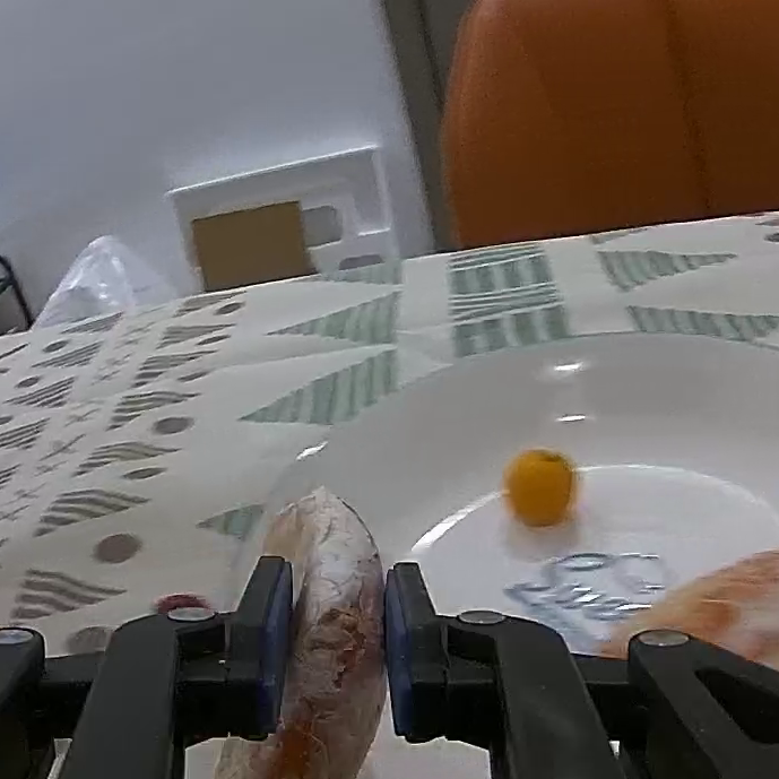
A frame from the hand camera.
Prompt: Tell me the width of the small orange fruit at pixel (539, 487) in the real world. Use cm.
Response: 2.4 cm

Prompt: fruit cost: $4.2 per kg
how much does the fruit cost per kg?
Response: the fruit costs $4.2 per kg.

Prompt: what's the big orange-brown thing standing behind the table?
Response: the back of a chair

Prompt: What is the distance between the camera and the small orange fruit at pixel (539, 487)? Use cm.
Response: 26.7 cm

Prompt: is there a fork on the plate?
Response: no, there's no fork on the plate.

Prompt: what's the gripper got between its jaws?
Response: it's holding a pale, pinkish piece that looks like a peeled citrus segment.

